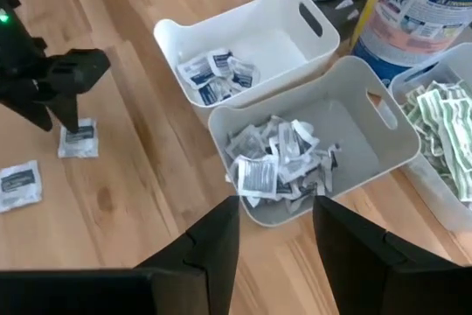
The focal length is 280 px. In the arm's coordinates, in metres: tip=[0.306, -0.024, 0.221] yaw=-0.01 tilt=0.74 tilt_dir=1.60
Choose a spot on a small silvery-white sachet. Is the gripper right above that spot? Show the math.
Small silvery-white sachet: at (17, 183)
Spot straight below the gripper: (270, 248)
Error right in the picture ≈ -0.308 m
Error up in the picture ≈ 0.073 m
Picture right, in the arm's axes = (cos(yaw), sin(yaw)) = (cos(-0.01), sin(-0.01)) = (1.000, -0.010)
Picture up, in the arm's axes = (-sin(yaw), cos(yaw)) = (0.010, 1.000)
Move = error right × picture right + error up × picture up = -0.308 × (1.000, -0.010) + 0.073 × (0.010, 1.000) = (-0.307, 0.076) m
New position = tip + move = (0.306, -0.024) + (-0.307, 0.076) = (-0.001, 0.052) m
Length of the move = √((-0.307)² + 0.076²) = 0.316 m
Lined up (within 0.02 m)? 0.316 ≥ 0.02, so no
